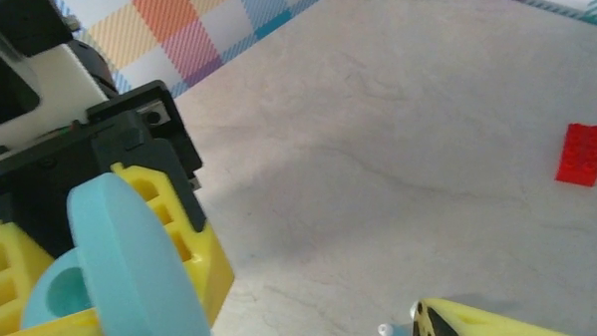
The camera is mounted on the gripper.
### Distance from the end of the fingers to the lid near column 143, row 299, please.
Roughly 34 millimetres.

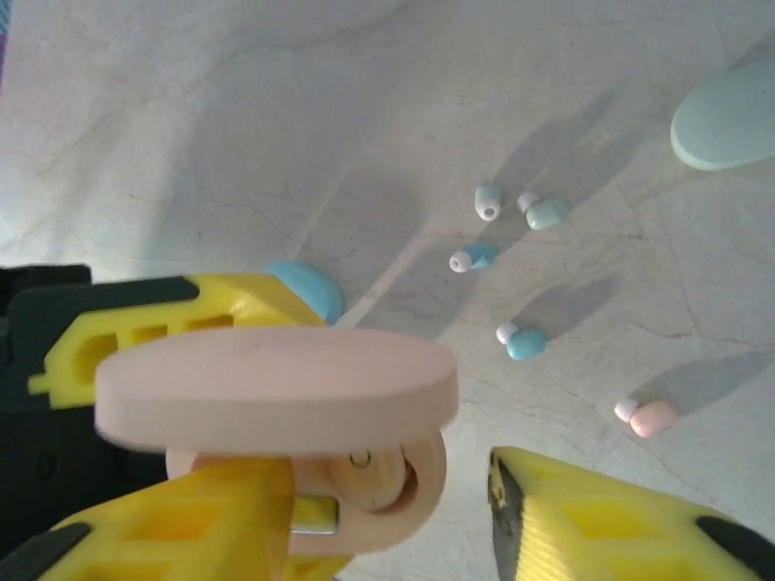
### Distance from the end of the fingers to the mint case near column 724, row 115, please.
Roughly 224 millimetres.

